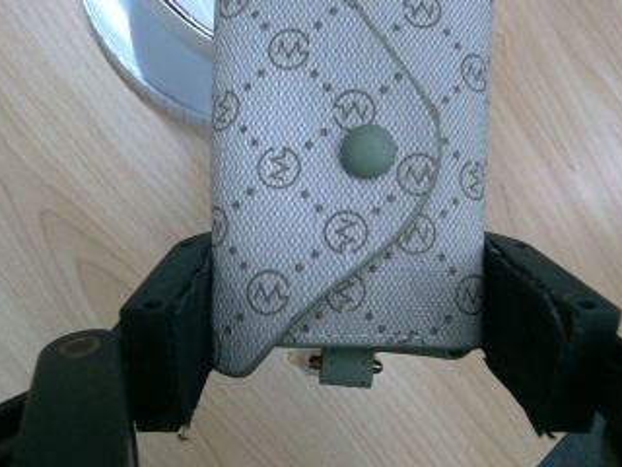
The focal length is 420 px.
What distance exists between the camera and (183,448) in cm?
20.9

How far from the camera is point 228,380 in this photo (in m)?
0.217

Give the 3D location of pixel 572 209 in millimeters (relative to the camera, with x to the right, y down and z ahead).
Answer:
(178, -17, 285)

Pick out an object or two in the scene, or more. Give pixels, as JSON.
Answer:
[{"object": "pale grey patterned pouch", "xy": [350, 176]}]

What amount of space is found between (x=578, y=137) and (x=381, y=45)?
277mm

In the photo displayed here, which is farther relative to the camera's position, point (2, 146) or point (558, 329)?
point (2, 146)

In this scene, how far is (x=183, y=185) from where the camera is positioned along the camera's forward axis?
21.5 cm

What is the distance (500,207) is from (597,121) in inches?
4.14

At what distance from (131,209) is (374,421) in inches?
6.87

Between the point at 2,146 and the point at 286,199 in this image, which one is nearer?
the point at 286,199

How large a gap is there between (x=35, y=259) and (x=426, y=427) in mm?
227

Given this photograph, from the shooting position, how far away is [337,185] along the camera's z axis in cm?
7.5

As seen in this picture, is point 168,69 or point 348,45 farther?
point 168,69

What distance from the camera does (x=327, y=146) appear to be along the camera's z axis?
7.4 cm

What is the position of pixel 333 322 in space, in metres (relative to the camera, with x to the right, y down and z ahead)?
(0.004, 0.016, 0.077)

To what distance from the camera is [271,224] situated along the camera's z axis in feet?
0.243

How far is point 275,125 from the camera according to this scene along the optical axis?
74 millimetres

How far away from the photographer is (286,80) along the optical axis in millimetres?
74
